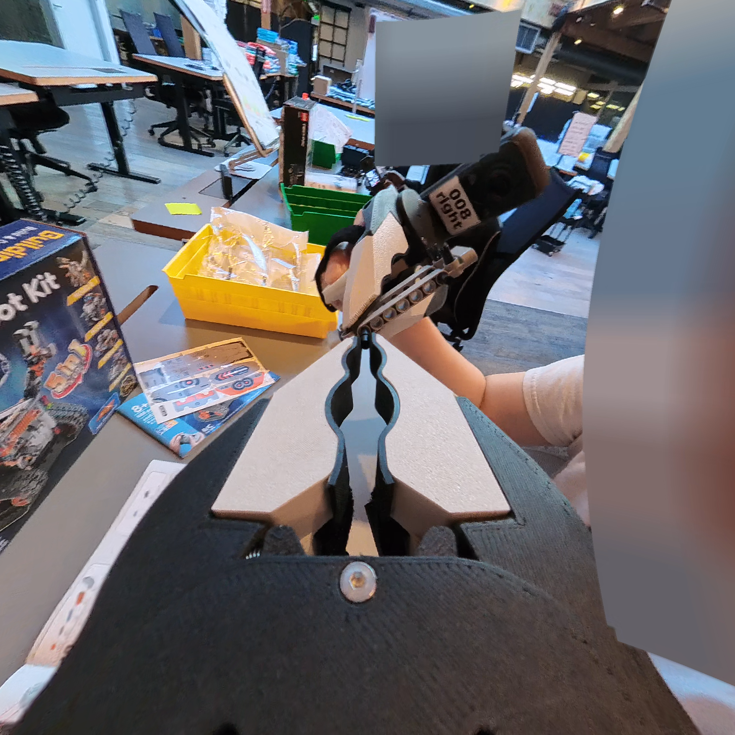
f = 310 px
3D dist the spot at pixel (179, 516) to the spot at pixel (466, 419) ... 73 mm.
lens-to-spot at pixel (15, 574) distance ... 286 mm.
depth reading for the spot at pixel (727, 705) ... 194 mm.
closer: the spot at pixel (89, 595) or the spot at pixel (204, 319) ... The spot at pixel (89, 595).
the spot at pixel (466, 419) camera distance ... 87 mm.
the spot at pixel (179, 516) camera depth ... 64 mm.
